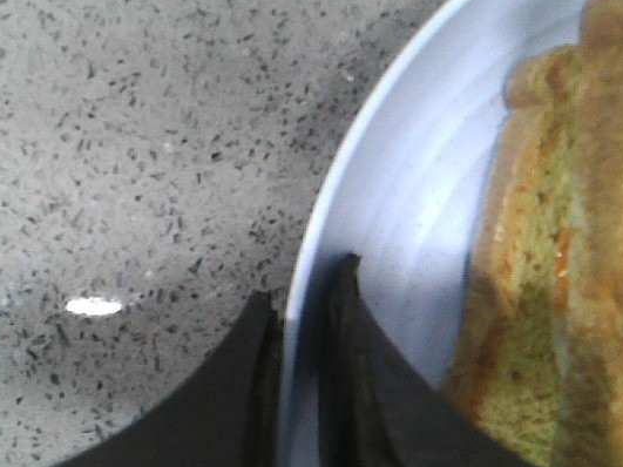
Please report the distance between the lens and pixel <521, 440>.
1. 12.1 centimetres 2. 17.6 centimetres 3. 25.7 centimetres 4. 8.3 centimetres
1.

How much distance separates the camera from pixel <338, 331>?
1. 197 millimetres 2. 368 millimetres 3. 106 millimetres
3.

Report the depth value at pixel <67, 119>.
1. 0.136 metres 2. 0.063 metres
1.

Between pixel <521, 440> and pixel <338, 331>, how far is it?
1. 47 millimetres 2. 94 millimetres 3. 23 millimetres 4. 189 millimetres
1.

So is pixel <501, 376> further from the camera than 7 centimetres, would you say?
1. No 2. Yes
2.

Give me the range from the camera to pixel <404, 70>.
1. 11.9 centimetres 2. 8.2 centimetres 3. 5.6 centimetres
1.

